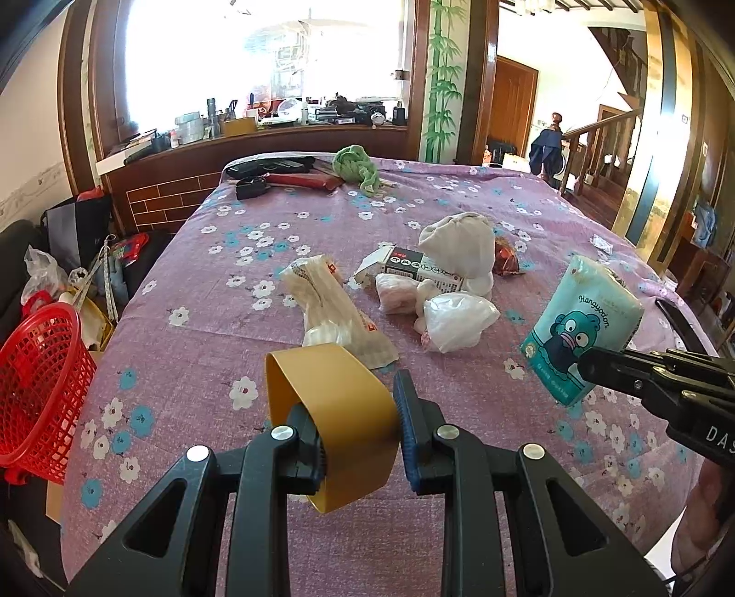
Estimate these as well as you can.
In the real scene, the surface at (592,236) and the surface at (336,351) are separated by 58.3 centimetres, point to point.
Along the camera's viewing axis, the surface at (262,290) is 26.6 centimetres out.
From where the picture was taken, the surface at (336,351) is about 11.4 centimetres away.
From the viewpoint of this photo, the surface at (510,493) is 6.1 centimetres away.
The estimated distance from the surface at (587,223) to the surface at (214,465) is 67.6 centimetres.
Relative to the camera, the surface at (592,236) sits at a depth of 42.1 centimetres.
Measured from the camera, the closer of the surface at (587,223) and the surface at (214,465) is the surface at (214,465).
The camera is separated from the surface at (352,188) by 49.6 centimetres.
